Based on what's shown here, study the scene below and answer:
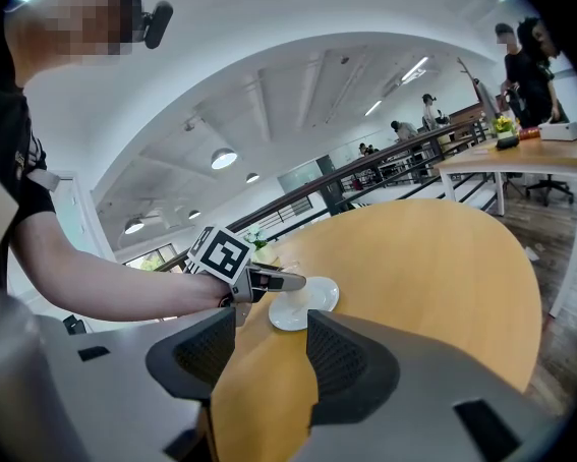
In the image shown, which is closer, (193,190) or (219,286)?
(219,286)

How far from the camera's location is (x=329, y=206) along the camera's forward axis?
43.65 inches

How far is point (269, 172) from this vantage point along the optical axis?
6441mm

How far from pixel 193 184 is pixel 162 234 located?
2303 mm

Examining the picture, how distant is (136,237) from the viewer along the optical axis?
359.5 centimetres

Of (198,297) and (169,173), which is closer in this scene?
(198,297)

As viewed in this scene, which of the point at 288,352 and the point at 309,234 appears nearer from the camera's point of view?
the point at 288,352

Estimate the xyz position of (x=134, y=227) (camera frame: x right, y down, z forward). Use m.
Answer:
(-3.591, -0.114, 2.625)

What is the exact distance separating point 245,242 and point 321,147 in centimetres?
751.2

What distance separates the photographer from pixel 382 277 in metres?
0.273

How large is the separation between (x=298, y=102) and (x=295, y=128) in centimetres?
185.8

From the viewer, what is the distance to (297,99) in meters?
3.967

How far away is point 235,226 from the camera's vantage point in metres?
1.116

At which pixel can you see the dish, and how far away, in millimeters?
(320, 297), 299 millimeters

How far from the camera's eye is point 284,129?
5706 mm

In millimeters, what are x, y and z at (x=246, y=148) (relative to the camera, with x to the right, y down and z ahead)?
(-1633, -3364, 5651)

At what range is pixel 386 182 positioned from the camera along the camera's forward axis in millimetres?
1124

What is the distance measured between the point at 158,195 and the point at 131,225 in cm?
230.1
